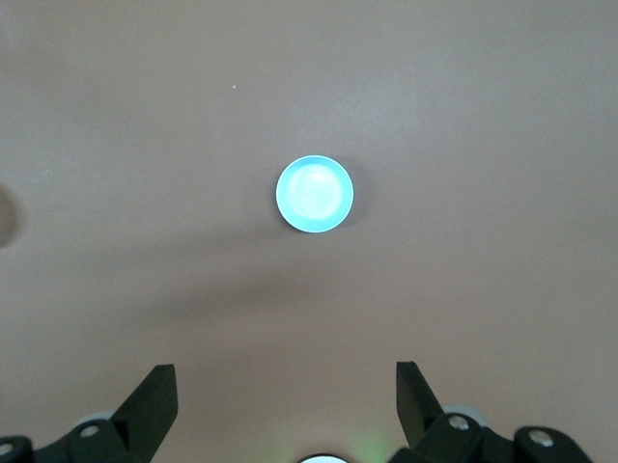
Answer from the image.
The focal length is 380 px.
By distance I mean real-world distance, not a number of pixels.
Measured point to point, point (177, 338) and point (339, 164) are 42 cm apart.
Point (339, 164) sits 62 cm from the camera.
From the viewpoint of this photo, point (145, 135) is 61 cm away.
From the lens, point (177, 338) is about 67 cm away.
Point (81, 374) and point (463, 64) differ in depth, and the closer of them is point (463, 64).
